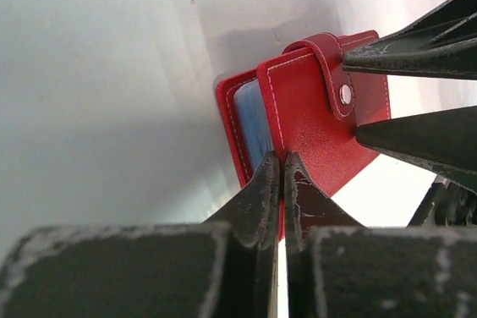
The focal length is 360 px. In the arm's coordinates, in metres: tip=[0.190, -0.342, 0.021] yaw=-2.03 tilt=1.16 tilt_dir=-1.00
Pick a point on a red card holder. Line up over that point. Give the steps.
Red card holder: pixel (320, 99)
Spot straight below the gripper: (252, 158)
Gap right in the image ≈ 0.018 m
Gap up in the image ≈ 0.026 m
Image right, in the arm's axes = (cos(yaw), sin(yaw)) = (cos(-2.03), sin(-2.03)) = (-0.443, -0.896)
Image up, in the arm's axes = (-sin(yaw), cos(yaw)) = (0.896, -0.443)
Move = gap right × image right + gap up × image up = 0.018 × (-0.443, -0.896) + 0.026 × (0.896, -0.443) = (0.015, -0.028) m
Goal = tip + move = (0.190, -0.342) + (0.015, -0.028) = (0.205, -0.370) m
Distance to move = √(0.015² + (-0.028)²) = 0.032 m
Already lined up (within 0.02 m)? 0.032 ≥ 0.02, so no
